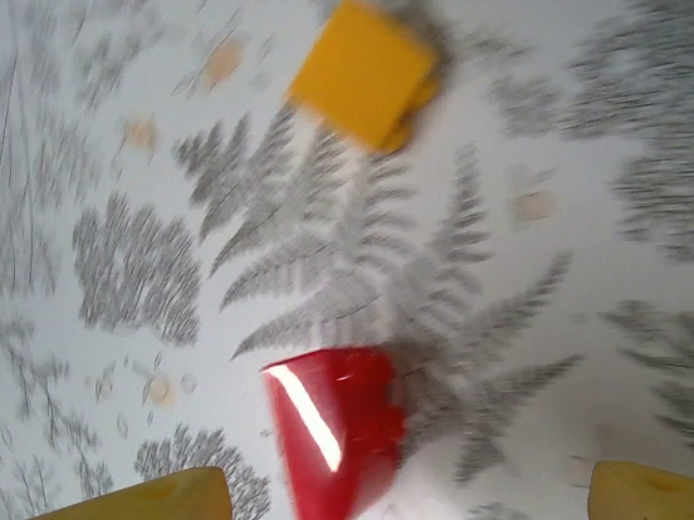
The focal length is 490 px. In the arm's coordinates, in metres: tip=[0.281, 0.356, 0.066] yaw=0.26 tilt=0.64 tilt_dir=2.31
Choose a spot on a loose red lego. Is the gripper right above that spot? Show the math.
Loose red lego: at (337, 433)
Going straight down, the gripper lands at: (463, 444)
Offset right in the image ≈ -0.024 m
Offset up in the image ≈ 0.007 m
Image right, in the arm's axes = (cos(yaw), sin(yaw)) = (cos(0.26), sin(0.26)) = (0.966, 0.257)
Image up, in the arm's axes = (-sin(yaw), cos(yaw)) = (-0.257, 0.966)
Move = offset right · image right + offset up · image up = -0.024 · (0.966, 0.257) + 0.007 · (-0.257, 0.966) = (-0.025, 0.001) m
New position = tip + move = (0.281, 0.356) + (-0.025, 0.001) = (0.256, 0.357) m
Length of the move = √((-0.025)² + 0.001²) = 0.025 m
Lined up (within 0.02 m)? 0.025 ≥ 0.02, so no
